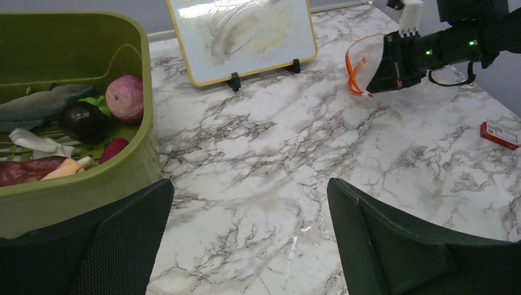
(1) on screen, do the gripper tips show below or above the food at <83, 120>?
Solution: below
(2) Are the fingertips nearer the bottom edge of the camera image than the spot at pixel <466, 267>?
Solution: no
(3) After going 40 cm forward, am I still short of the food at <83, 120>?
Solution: no
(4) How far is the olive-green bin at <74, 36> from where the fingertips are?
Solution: 40.0 cm
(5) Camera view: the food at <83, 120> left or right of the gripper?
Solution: left
